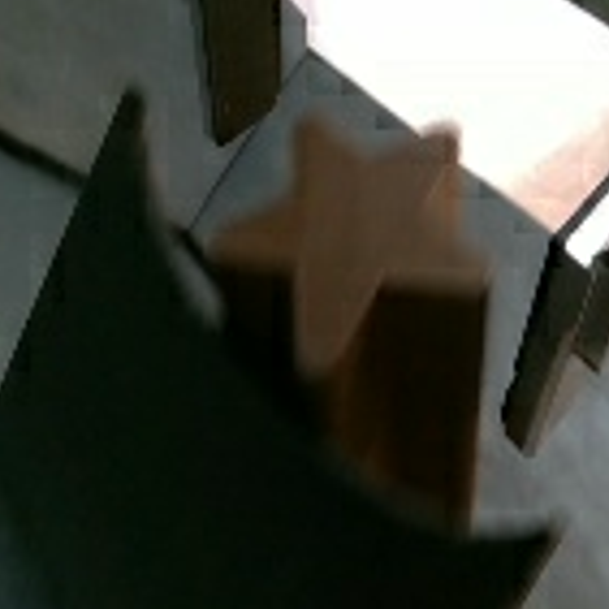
The depth of the point at <408, 373> is 127 millimetres.
The depth of the point at <282, 481> is 116 millimetres.
The depth of the point at <386, 226> is 130 millimetres.
The depth of the point at <352, 503> is 108 millimetres.
The depth of the point at <308, 507> is 112 millimetres.
The depth of the point at <97, 278> is 154 millimetres.
